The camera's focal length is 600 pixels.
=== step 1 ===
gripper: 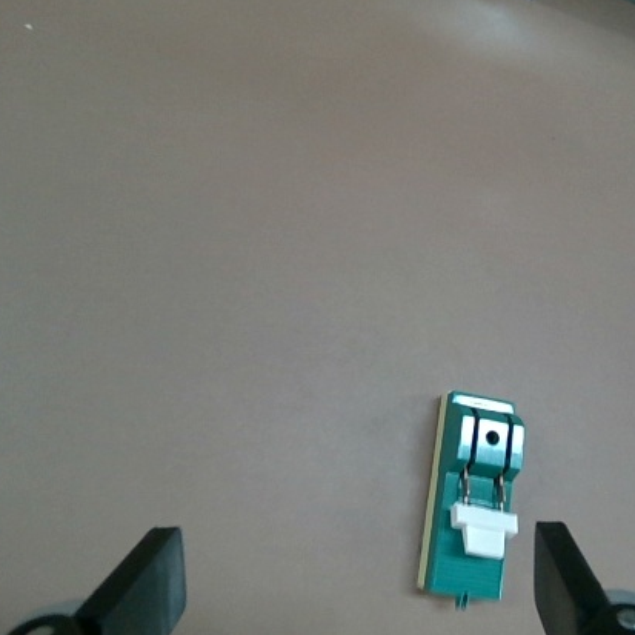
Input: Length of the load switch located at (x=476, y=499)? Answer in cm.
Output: 12.0
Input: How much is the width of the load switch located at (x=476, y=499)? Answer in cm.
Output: 5.0
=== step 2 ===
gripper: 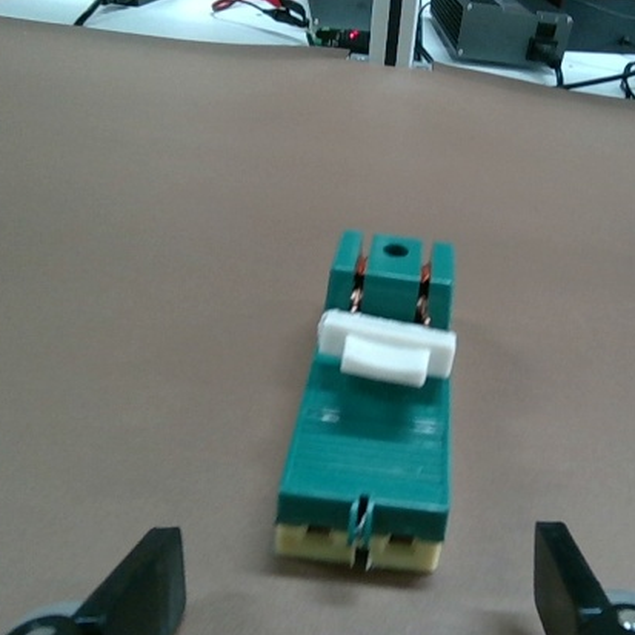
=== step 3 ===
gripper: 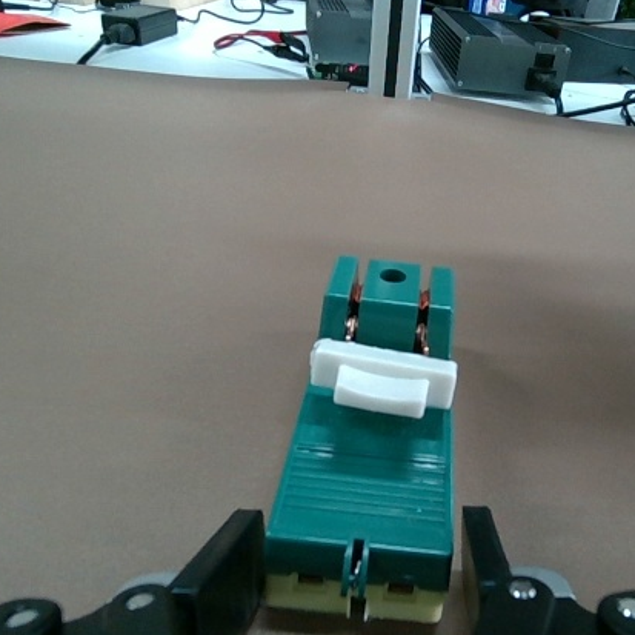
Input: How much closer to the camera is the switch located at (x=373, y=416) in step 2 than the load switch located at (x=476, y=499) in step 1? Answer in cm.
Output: 18.2
